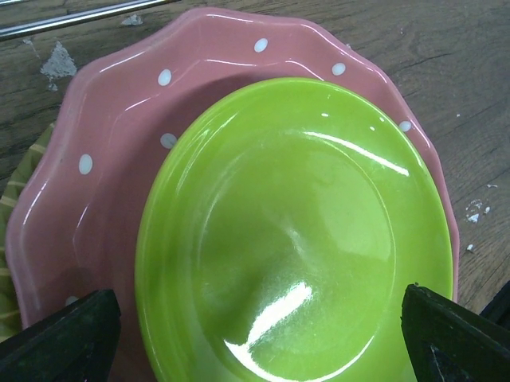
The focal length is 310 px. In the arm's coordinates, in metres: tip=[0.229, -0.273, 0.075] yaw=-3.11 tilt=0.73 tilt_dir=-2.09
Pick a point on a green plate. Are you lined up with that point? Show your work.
Green plate: pixel (292, 220)
Where the gripper would land, going straight down: (235, 297)
Offset right in the image ≈ 0.025 m
Offset up in the image ≈ 0.029 m
Image right, in the arm's axes = (cos(yaw), sin(yaw)) = (cos(-3.11), sin(-3.11)) = (-1.000, -0.032)
Image up, in the arm's axes = (-sin(yaw), cos(yaw)) = (0.032, -1.000)
Move = offset right × image right + offset up × image up = 0.025 × (-1.000, -0.032) + 0.029 × (0.032, -1.000) = (-0.024, -0.030) m
Target = tip + move = (0.229, -0.273) + (-0.024, -0.030) = (0.205, -0.303) m
Distance to move = √((-0.024)² + (-0.030)²) = 0.038 m
Lined up (within 0.02 m)? 0.038 ≥ 0.02, so no
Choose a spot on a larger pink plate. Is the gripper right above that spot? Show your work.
Larger pink plate: pixel (133, 99)
Where the gripper would land, going straight down: (235, 297)
Offset right in the image ≈ -0.039 m
Offset up in the image ≈ 0.070 m
Image right, in the arm's axes = (cos(yaw), sin(yaw)) = (cos(-3.11), sin(-3.11)) = (-1.000, -0.032)
Image up, in the arm's axes = (-sin(yaw), cos(yaw)) = (0.032, -1.000)
Move = offset right × image right + offset up × image up = -0.039 × (-1.000, -0.032) + 0.070 × (0.032, -1.000) = (0.041, -0.069) m
Target = tip + move = (0.229, -0.273) + (0.041, -0.069) = (0.270, -0.342) m
Distance to move = √(0.041² + (-0.069)²) = 0.080 m
Lined up (within 0.02 m)? 0.080 ≥ 0.02, so no
